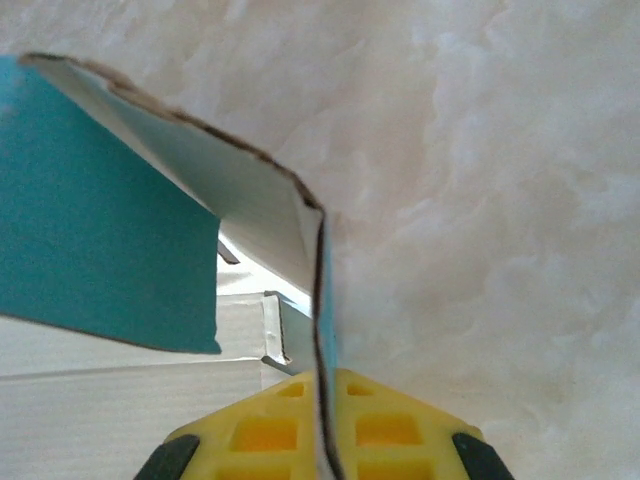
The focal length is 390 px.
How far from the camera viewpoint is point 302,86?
0.584 feet

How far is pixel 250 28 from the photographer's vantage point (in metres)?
0.195

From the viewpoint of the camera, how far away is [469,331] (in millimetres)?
136

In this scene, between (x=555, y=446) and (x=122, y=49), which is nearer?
(x=555, y=446)

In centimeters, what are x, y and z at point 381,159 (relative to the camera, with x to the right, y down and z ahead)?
(2.5, -3.4, 15.8)

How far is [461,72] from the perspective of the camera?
0.498 feet

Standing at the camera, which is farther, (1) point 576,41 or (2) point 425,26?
(2) point 425,26

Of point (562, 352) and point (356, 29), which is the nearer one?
point (562, 352)

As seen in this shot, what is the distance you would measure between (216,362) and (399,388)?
0.253 ft

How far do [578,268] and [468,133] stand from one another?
0.199ft

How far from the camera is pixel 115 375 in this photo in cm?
18.3

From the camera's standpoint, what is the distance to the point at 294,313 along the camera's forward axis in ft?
0.522

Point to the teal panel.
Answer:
[91, 230]

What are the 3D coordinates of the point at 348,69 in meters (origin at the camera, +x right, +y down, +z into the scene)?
(0.012, -0.076, 0.171)

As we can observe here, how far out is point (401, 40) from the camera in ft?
0.537

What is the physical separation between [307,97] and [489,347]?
0.416 feet

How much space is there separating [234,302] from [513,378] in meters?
0.110

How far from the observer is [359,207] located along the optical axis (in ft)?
0.520
